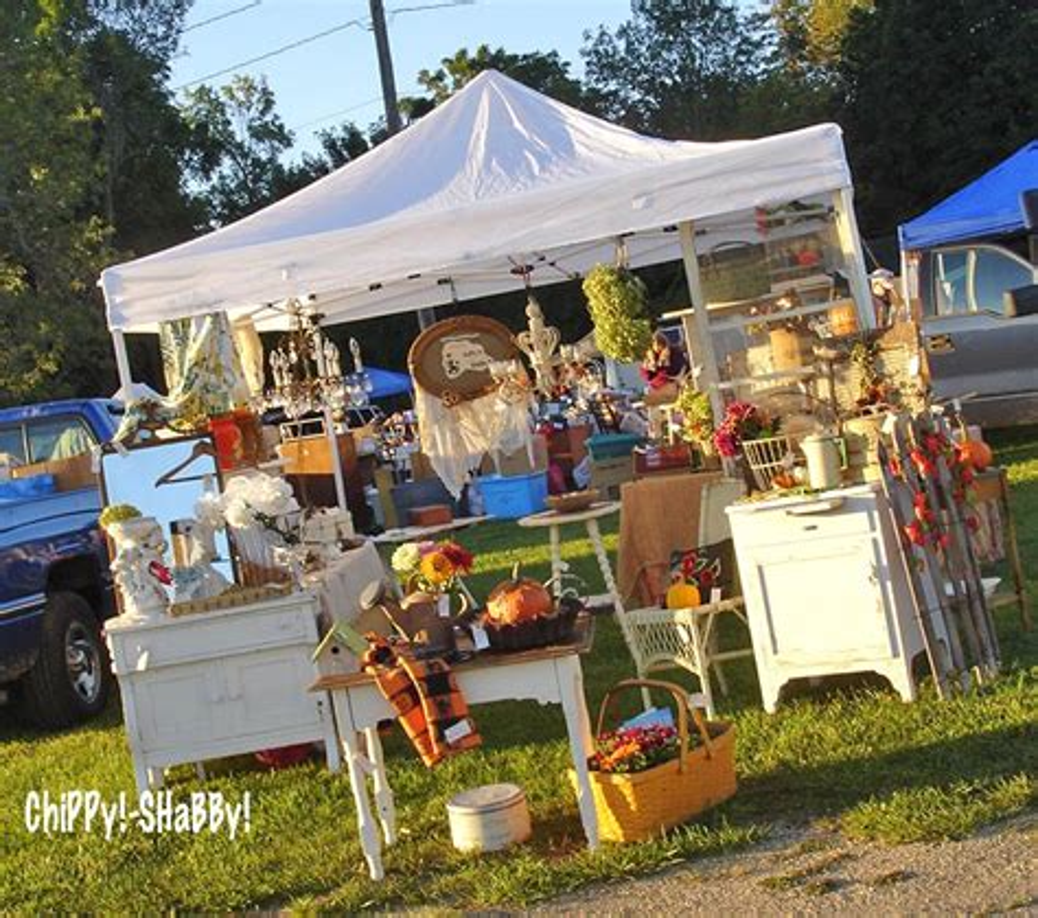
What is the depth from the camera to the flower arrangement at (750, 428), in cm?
725.4
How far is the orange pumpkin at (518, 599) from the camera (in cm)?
546.3
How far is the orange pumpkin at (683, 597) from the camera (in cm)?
706.6
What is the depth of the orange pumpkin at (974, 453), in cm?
762.1
